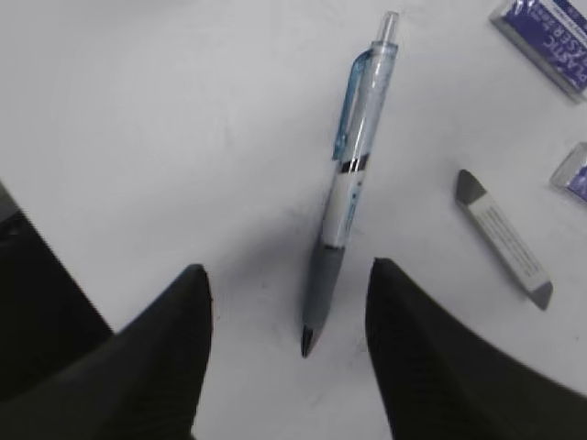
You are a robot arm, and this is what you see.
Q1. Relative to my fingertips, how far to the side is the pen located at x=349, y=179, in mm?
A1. 24 millimetres right

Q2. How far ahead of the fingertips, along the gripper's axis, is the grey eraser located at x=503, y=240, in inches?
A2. 2.2 inches

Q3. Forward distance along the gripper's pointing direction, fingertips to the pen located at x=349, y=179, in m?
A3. 0.061 metres

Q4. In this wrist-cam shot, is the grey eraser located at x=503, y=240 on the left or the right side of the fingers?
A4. right

